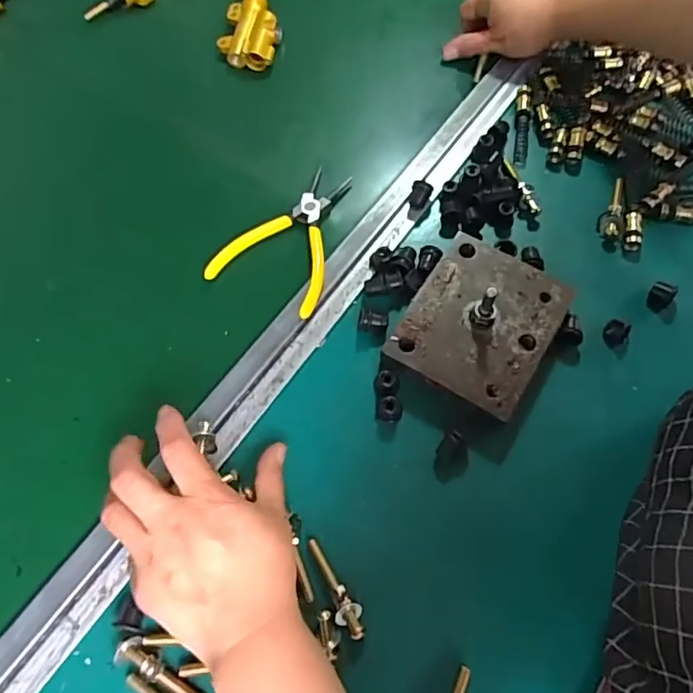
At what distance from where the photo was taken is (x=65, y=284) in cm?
44.0

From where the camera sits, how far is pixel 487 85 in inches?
19.56

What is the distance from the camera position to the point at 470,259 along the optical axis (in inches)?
15.82

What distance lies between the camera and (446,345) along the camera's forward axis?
14.84 inches

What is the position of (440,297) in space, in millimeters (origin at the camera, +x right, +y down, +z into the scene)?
(70, -36, 391)

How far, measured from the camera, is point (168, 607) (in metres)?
0.287

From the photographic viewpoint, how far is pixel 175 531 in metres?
0.294

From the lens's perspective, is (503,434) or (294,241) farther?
(294,241)

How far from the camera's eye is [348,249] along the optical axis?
1.432 feet

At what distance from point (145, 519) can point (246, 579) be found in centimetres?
6.7

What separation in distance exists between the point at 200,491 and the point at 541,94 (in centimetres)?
44.1

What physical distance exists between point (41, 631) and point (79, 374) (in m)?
0.175

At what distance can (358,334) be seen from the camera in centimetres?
40.5

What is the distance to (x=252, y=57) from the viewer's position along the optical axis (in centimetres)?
51.7

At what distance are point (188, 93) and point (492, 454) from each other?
43.5 centimetres

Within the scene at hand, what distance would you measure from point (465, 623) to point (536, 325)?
0.205 meters

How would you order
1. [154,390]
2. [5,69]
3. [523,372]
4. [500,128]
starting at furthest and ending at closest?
[5,69] → [500,128] → [154,390] → [523,372]

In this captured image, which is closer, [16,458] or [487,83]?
[16,458]

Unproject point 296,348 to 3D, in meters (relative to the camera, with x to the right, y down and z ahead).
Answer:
(-0.037, 0.002, 0.404)

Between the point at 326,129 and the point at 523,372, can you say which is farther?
the point at 326,129

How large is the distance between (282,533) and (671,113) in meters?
0.487

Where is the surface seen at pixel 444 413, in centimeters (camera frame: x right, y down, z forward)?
(7.2, 4.9, 38.4)

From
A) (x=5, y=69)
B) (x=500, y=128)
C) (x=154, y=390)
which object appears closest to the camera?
(x=154, y=390)
